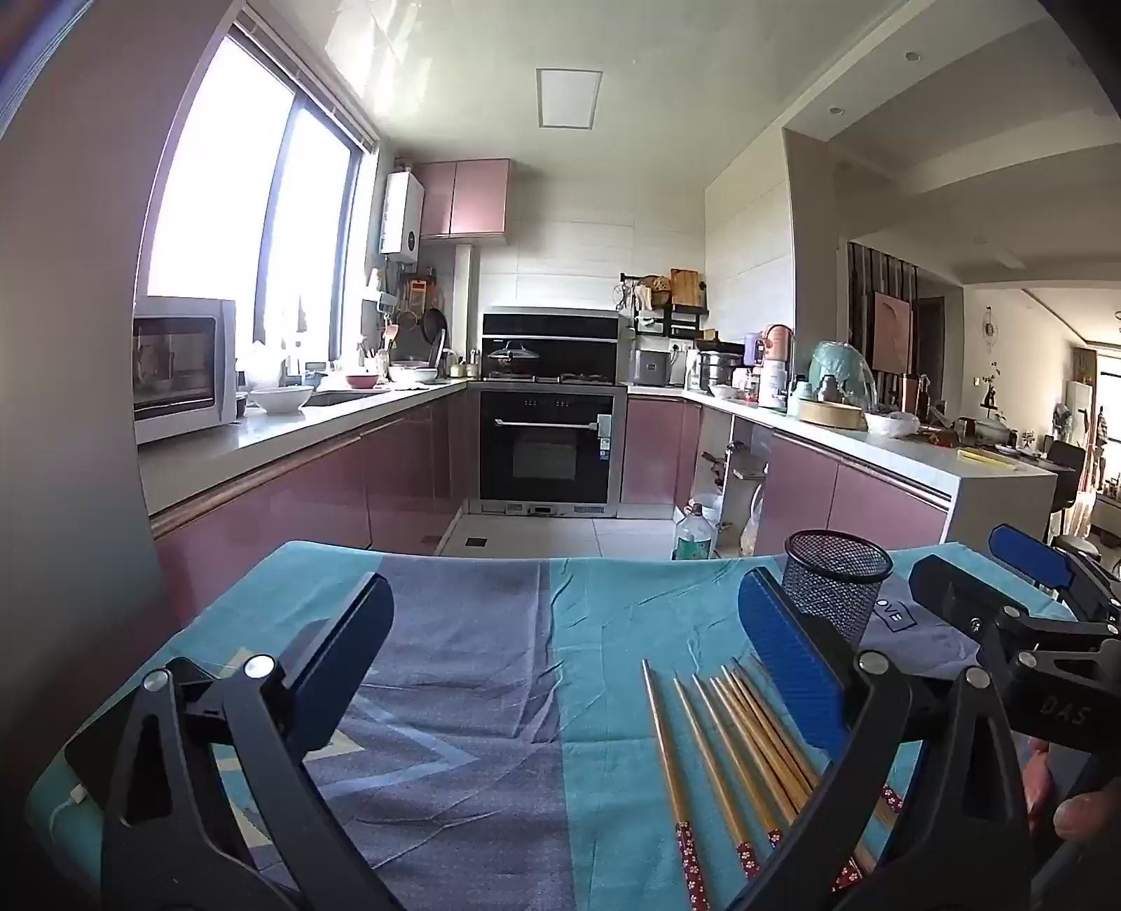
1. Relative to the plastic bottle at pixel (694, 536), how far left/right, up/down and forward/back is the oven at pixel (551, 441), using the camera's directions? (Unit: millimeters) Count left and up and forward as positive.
[+655, +437, +634]
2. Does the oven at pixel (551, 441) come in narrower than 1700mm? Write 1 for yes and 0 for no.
1
